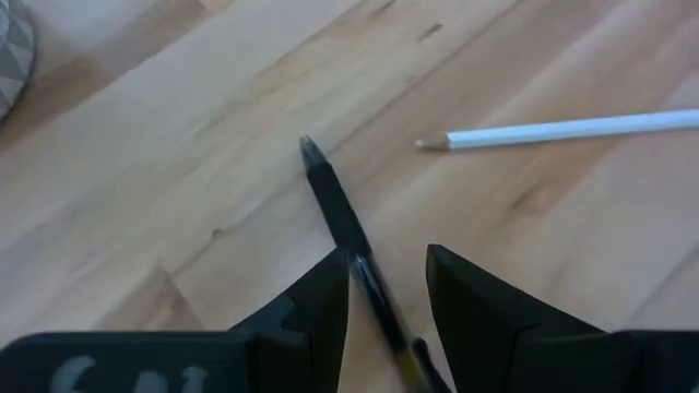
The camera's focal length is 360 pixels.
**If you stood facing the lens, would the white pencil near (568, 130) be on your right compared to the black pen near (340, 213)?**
No

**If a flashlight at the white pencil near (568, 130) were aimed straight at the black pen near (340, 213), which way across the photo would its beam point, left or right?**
Left

